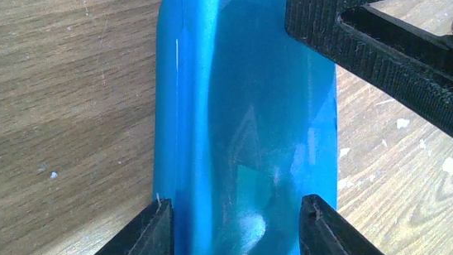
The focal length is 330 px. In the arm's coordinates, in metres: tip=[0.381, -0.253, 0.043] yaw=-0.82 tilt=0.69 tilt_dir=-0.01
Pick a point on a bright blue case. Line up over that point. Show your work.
Bright blue case: pixel (246, 122)
Spot straight below the gripper: (236, 218)
Error right in the image ≈ 0.003 m
Error up in the image ≈ 0.028 m
Image right, in the arm's axes = (cos(yaw), sin(yaw)) = (cos(-0.82), sin(-0.82)) = (0.682, -0.731)
Image up, in the arm's axes = (-sin(yaw), cos(yaw)) = (0.731, 0.682)
Move = error right × image right + error up × image up = 0.003 × (0.682, -0.731) + 0.028 × (0.731, 0.682) = (0.023, 0.017) m
Goal = tip + move = (0.381, -0.253) + (0.023, 0.017) = (0.404, -0.236) m
Distance to move = √(0.023² + 0.017²) = 0.029 m
Lined up before the move (within 0.02 m)? 0.029 ≥ 0.02, so no
